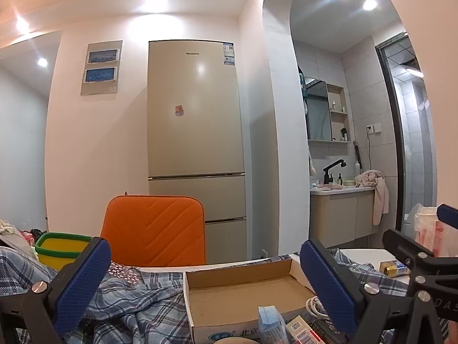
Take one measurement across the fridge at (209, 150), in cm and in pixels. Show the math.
Physical size: about 51.2 cm
Edge pixels: (148, 153), (243, 149)
Size in the image = sqrt((243 - 148)^2 + (153 - 149)^2) = 95 px
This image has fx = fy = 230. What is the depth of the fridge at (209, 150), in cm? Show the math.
Depth = focal length * physical size / size in the image = 230 * 51.2 / 95 = 124.0 cm
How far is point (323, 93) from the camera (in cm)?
185.5
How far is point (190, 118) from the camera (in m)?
1.180
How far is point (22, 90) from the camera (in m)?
2.316
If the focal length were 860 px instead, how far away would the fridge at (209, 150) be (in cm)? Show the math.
Depth = focal length * physical size / size in the image = 860 * 51.2 / 95 = 463.5 cm
